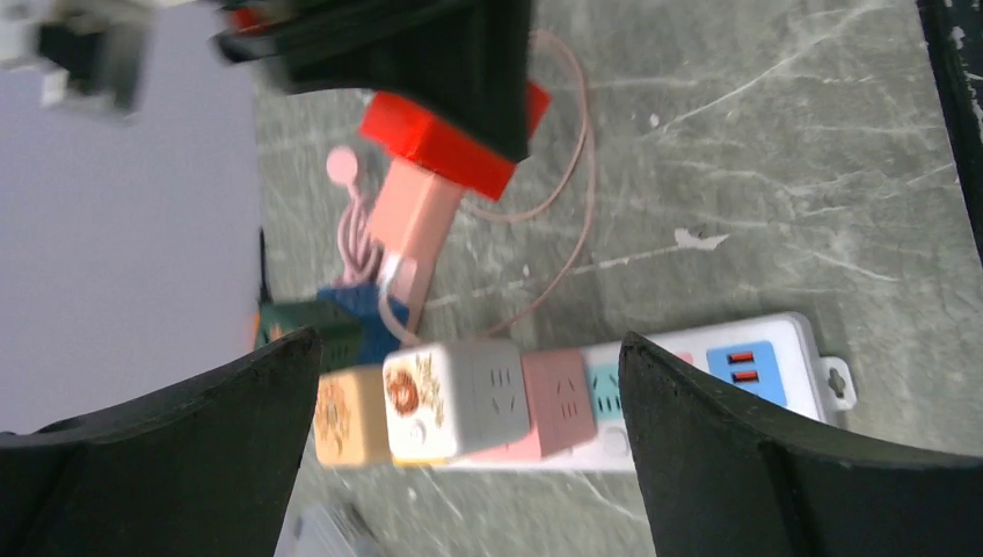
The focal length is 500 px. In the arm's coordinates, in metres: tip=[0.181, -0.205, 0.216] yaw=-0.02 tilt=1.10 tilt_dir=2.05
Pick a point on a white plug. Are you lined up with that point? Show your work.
White plug: pixel (456, 389)
Going straight down, the gripper lands at: (715, 317)
Error right in the picture: about -0.071 m
Error up in the picture: about -0.033 m
Picture right, in the arm's axes = (cos(yaw), sin(yaw)) = (cos(-0.02), sin(-0.02)) = (1.000, -0.020)
Picture up, in the arm's axes = (-sin(yaw), cos(yaw)) = (0.020, 1.000)
Move = error right * picture right + error up * picture up = -0.071 * (1.000, -0.020) + (-0.033) * (0.020, 1.000) = (-0.072, -0.032) m
Goal = tip + move = (0.181, -0.205) + (-0.072, -0.032) = (0.109, -0.237) m
Distance to move = sqrt((-0.072)^2 + (-0.032)^2) = 0.079 m
Lined up (within 0.02 m)? 0.079 >= 0.02, so no
